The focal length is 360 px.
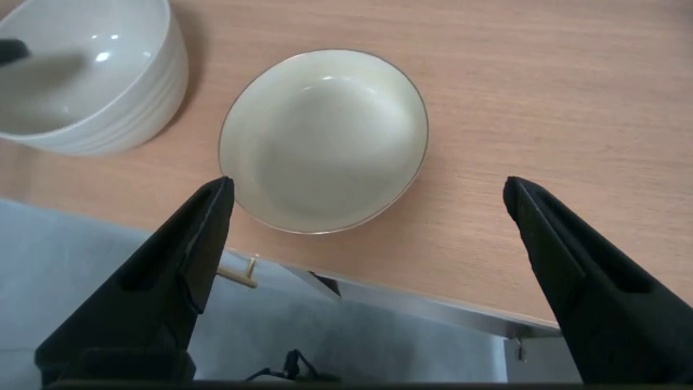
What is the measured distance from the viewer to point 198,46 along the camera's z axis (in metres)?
0.326

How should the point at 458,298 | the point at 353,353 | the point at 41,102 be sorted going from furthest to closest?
the point at 353,353, the point at 41,102, the point at 458,298

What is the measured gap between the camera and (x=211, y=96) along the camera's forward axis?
0.301 m

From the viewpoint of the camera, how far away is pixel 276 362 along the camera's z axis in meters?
0.958

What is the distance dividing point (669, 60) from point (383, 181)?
0.209 m

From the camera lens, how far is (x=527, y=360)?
0.650 meters

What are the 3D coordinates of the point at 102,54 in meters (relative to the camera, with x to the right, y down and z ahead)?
(-0.222, -0.128, 0.322)

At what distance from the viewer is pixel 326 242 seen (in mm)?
236

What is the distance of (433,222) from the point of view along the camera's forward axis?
0.226 m

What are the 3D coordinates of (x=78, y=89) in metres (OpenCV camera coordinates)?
(-0.235, -0.093, 0.310)

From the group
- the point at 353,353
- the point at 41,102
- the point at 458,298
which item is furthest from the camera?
the point at 353,353

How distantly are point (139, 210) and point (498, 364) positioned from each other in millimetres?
900

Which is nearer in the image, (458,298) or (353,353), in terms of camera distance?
(458,298)

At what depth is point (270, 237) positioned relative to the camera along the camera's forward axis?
0.805 ft

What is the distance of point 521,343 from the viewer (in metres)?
0.684

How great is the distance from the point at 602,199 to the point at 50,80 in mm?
430

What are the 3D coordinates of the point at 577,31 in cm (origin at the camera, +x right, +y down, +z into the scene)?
(17.2, -11.9, 25.6)

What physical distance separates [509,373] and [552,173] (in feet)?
2.319

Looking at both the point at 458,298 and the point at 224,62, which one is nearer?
the point at 458,298

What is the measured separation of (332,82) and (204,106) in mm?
114

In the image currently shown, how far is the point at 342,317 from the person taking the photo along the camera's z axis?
97.1 cm

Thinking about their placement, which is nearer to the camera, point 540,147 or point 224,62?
point 540,147

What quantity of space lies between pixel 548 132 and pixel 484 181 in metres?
0.056
